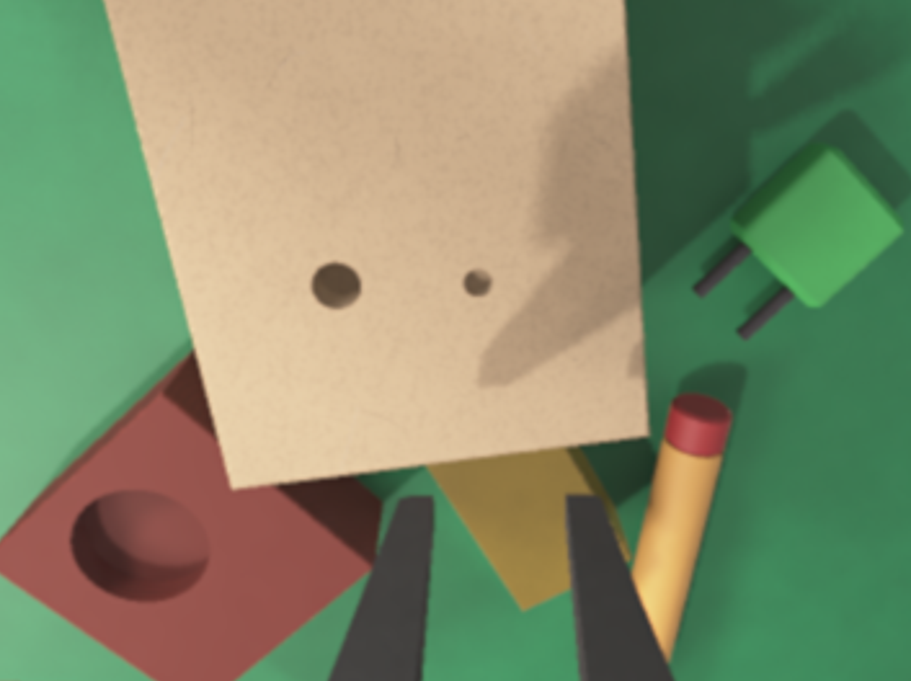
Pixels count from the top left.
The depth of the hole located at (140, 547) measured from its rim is 0.9 centimetres.
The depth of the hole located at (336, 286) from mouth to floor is 0.9 centimetres.
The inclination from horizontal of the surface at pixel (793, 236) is 0°.
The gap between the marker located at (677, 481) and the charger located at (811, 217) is 2.1 centimetres.
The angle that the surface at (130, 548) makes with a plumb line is 90°.
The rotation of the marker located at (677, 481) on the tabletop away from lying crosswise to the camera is 83°.
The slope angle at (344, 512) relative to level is 90°.
